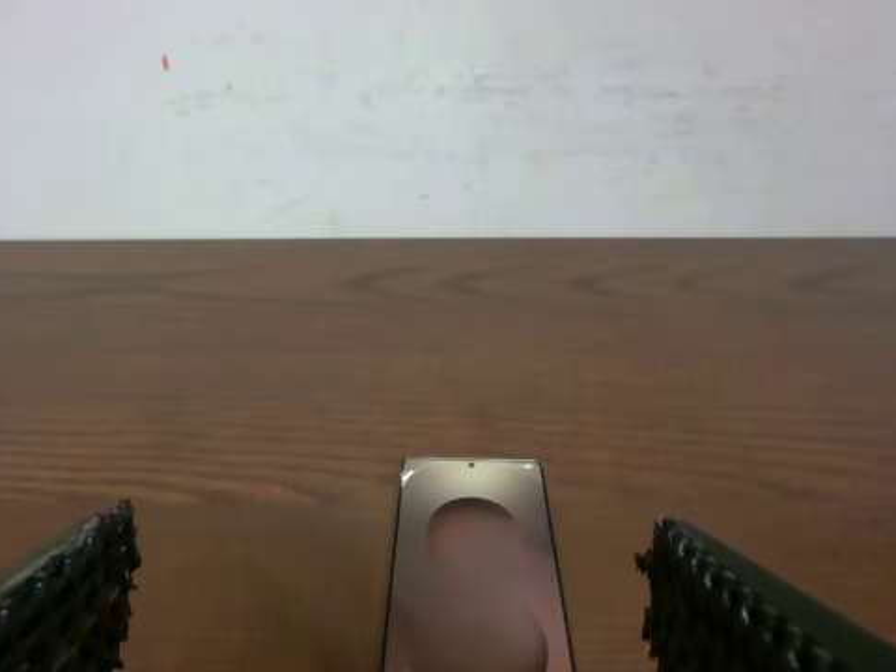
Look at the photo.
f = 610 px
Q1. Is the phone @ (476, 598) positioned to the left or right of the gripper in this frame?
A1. right

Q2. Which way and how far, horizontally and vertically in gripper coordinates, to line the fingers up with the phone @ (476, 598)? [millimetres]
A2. 33 right, 152 down

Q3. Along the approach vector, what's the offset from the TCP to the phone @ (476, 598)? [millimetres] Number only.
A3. 121

